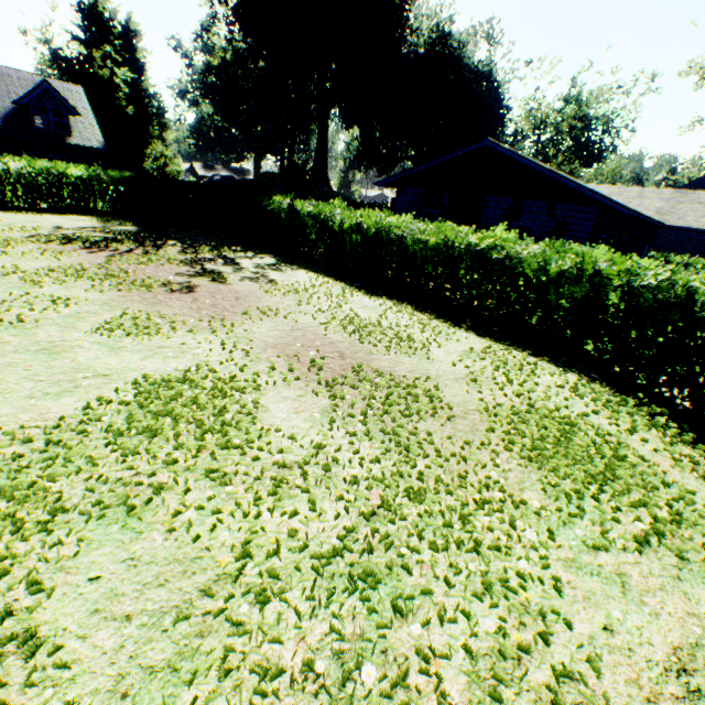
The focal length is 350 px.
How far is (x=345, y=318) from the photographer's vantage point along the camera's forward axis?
338 inches

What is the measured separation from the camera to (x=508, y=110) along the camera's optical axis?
151 ft

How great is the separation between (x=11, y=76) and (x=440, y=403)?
38.2m

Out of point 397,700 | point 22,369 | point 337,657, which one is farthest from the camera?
point 22,369

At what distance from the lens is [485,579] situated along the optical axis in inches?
114

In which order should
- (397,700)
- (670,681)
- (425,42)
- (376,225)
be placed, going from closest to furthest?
1. (397,700)
2. (670,681)
3. (376,225)
4. (425,42)

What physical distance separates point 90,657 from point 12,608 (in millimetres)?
746

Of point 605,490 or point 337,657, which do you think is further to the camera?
point 605,490

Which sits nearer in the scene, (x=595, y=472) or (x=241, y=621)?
(x=241, y=621)

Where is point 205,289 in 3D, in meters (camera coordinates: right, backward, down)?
(-4.03, -9.66, -1.74)

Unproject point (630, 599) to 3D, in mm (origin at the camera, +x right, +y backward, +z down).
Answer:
(2400, -3041, 2133)

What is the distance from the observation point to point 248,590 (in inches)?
103

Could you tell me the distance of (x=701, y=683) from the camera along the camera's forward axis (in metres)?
2.57

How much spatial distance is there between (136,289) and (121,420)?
5.70m

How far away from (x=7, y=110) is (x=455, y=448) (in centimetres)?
3563

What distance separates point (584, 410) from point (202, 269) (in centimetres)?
1112

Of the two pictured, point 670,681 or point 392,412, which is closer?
point 670,681

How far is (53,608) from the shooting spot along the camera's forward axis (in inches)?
98.9

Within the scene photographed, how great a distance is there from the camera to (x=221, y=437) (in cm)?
417

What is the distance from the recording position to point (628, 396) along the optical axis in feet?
22.7

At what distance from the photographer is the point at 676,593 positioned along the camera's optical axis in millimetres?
3197

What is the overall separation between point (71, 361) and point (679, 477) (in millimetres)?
9222

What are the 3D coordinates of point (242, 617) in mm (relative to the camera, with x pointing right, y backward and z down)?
(-797, -2564, 1927)
